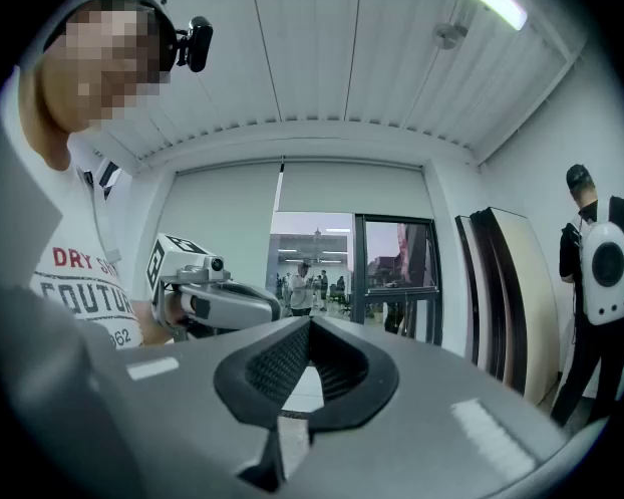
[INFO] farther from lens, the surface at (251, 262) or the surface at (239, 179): the surface at (239, 179)
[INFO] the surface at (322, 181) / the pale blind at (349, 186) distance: 0.9 feet
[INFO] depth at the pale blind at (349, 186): 4.8 feet
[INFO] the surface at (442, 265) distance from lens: 4.2 feet
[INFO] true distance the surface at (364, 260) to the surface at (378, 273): 0.8 feet
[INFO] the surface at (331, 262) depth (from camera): 4.4 feet
